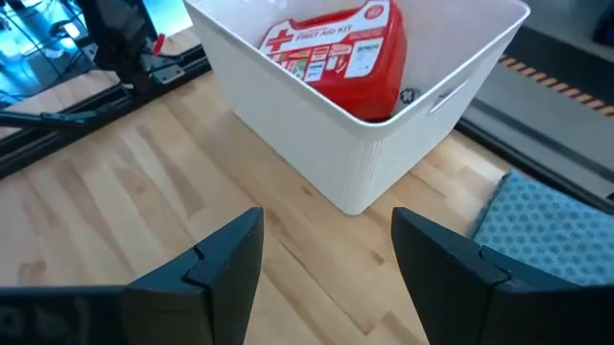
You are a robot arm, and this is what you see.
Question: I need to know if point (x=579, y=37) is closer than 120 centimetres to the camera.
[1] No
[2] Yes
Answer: [1]

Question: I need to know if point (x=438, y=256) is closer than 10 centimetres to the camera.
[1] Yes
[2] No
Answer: [1]

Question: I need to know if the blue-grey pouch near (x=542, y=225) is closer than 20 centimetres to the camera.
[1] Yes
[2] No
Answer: [2]

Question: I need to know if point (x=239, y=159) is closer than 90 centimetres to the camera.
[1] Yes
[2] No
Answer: [1]

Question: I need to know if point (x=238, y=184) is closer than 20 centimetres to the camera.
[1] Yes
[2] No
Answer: [2]

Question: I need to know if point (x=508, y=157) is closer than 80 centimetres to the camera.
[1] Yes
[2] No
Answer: [1]

